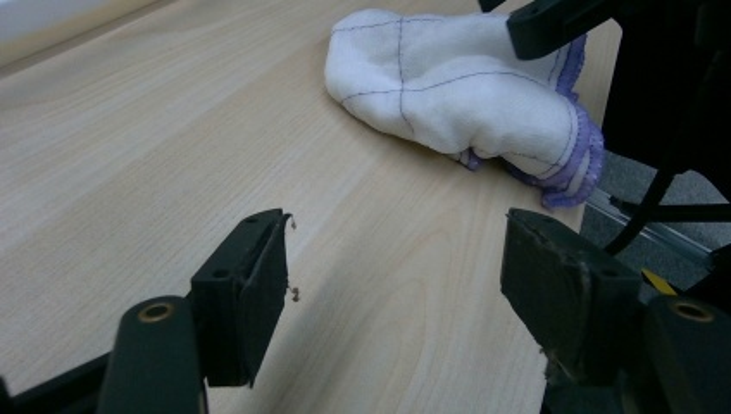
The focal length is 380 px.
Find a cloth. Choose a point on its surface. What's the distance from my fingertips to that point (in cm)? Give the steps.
Where the fingertips would meet: pixel (397, 231), depth ≈ 11.4 cm
Cloth: pixel (449, 88), depth ≈ 17.8 cm
Ahead = object depth − fingertip depth = 17.8 − 11.4 = 6.4 cm
Right of the fingertips ≈ 3.0 cm
Down from the fingertips ≈ -6.4 cm
Distance = √(ahead² + right² + down²) = √(6.4² + 3.0² + (-6.4)²) = 9.5 cm
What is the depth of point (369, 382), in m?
0.132
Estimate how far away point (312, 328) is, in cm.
13.8
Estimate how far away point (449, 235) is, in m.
0.177
